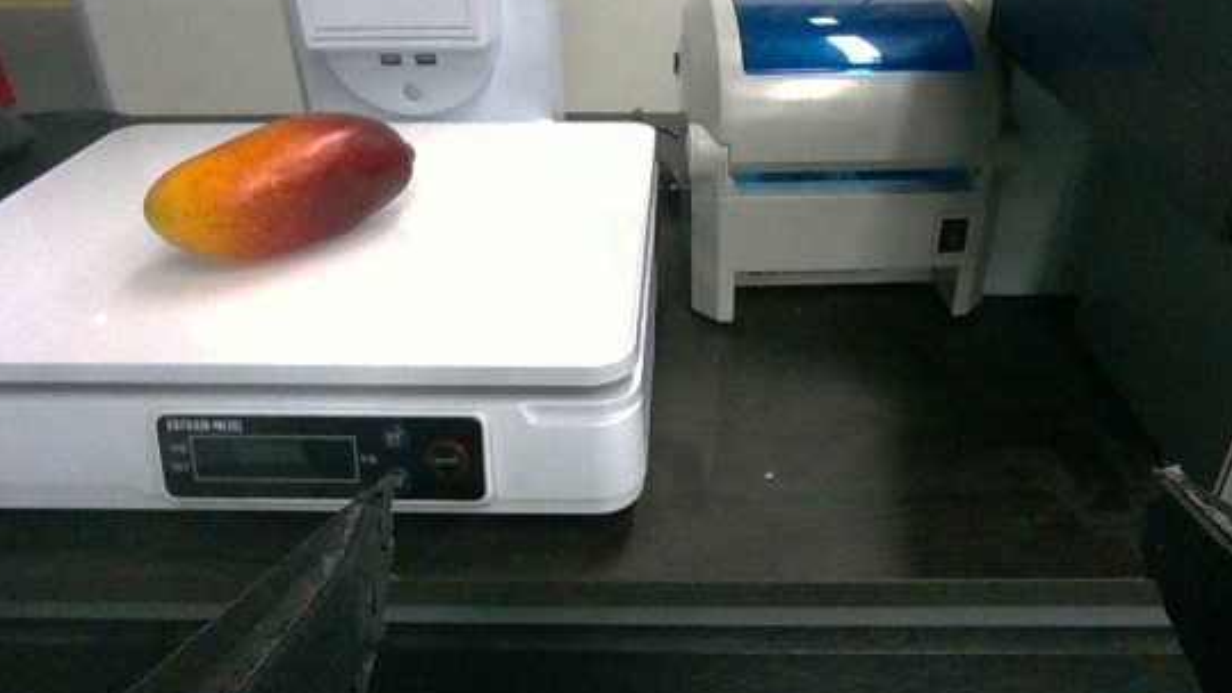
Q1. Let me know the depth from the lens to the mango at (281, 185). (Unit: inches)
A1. 15.9in

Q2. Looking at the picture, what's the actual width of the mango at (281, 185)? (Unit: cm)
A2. 5.8cm

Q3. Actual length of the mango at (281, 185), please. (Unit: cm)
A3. 11.5cm

